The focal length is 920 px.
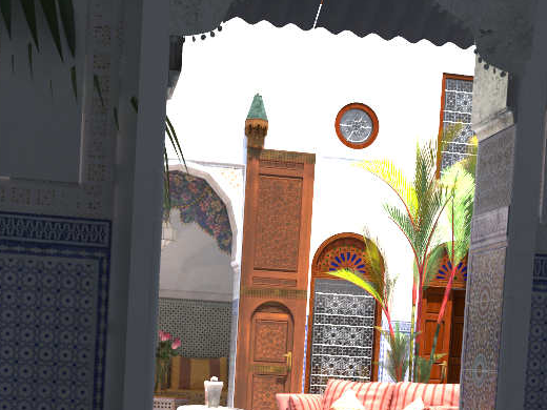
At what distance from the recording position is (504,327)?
2894 millimetres

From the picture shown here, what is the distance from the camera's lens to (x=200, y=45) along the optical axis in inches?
313

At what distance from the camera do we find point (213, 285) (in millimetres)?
9990

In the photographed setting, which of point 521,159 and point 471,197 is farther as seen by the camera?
point 471,197

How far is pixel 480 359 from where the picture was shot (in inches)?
119

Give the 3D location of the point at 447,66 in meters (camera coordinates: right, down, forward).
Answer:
(1.47, -1.14, 8.38)

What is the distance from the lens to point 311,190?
790 centimetres

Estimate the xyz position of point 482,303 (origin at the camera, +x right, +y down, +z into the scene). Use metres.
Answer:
(0.68, 0.32, 3.06)

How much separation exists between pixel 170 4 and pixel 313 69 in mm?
5372

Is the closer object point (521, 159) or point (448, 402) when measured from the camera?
point (521, 159)

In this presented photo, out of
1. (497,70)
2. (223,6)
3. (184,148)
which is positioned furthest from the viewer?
(184,148)

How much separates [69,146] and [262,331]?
4.85 metres

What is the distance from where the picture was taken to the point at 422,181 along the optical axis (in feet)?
22.9

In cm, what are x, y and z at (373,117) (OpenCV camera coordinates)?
(84, -71, 818)

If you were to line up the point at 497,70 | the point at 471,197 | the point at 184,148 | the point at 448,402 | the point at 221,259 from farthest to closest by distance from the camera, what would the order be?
the point at 221,259, the point at 184,148, the point at 471,197, the point at 448,402, the point at 497,70

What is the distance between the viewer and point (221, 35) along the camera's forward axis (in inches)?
315

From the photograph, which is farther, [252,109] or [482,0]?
[252,109]

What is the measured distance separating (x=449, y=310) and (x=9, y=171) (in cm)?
577

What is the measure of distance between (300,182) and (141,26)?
4.85m

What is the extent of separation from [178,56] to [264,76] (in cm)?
511

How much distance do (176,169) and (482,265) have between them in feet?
16.9

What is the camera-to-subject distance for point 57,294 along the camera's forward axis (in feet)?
9.51

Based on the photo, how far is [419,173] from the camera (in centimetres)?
741
